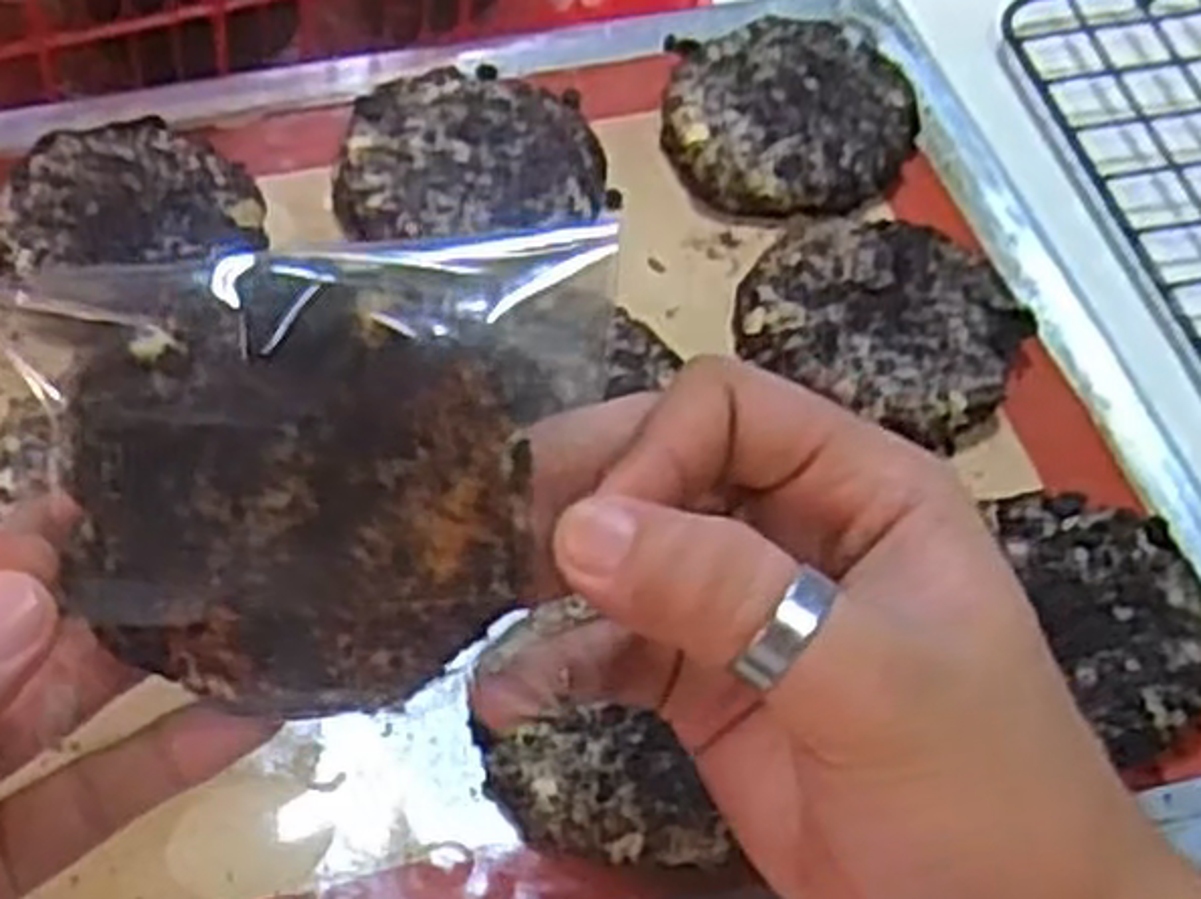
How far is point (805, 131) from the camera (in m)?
0.465
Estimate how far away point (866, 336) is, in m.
0.421
